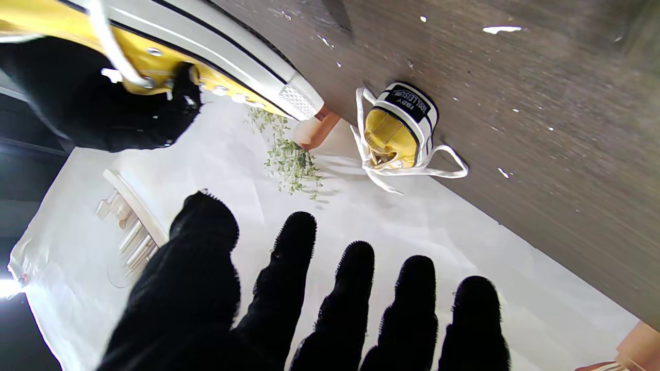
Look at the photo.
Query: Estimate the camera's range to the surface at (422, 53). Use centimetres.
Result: 21.8
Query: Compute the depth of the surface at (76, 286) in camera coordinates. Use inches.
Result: 32.1
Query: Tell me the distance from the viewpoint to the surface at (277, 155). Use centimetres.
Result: 66.6
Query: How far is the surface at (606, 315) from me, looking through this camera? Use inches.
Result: 16.9
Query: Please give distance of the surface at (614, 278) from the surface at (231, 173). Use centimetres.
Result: 70.6
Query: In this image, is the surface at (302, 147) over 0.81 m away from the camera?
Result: No.
